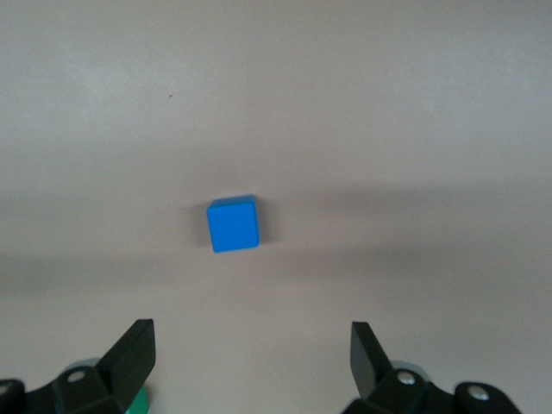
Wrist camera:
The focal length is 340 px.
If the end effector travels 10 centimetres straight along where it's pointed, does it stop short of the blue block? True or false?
True.
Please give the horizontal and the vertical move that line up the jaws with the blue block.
3.7 centimetres to the left, 3.0 centimetres up.
